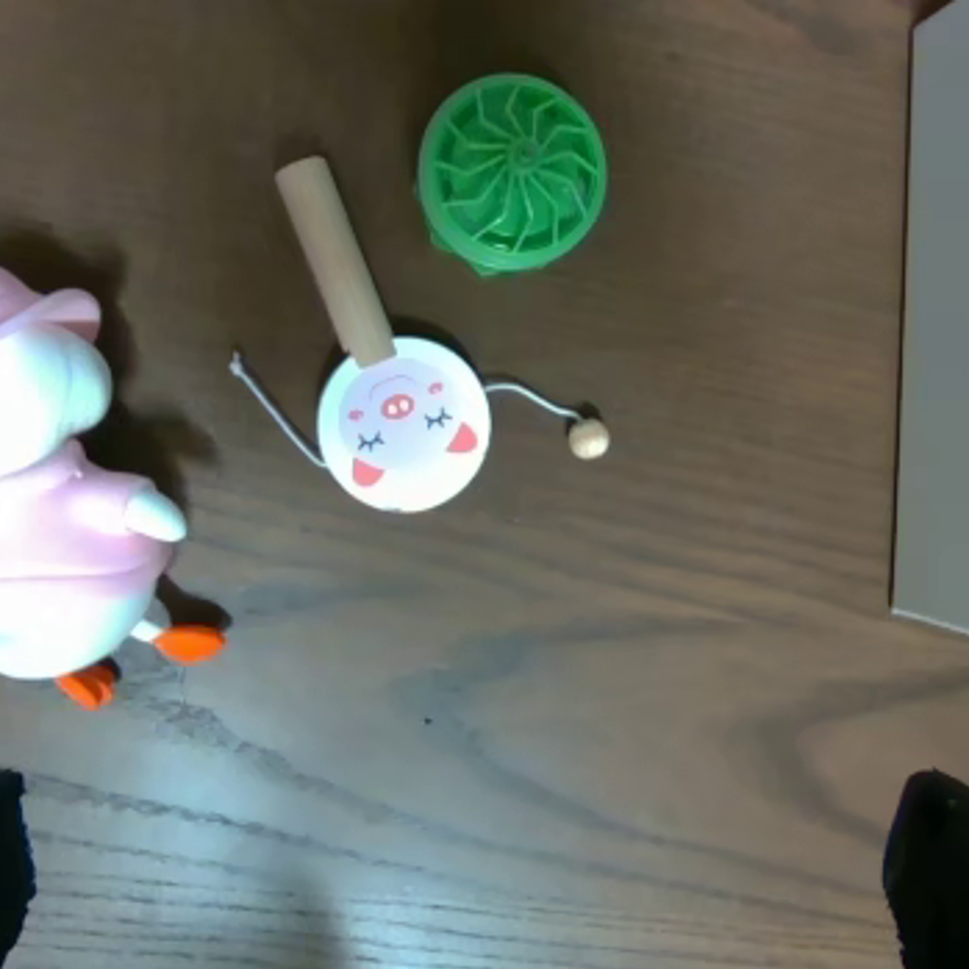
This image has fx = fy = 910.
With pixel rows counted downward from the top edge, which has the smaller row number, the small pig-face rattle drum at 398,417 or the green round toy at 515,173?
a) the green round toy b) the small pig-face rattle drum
a
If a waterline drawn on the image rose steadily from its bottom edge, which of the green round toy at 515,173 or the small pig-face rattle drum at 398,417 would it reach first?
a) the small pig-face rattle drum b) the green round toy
a
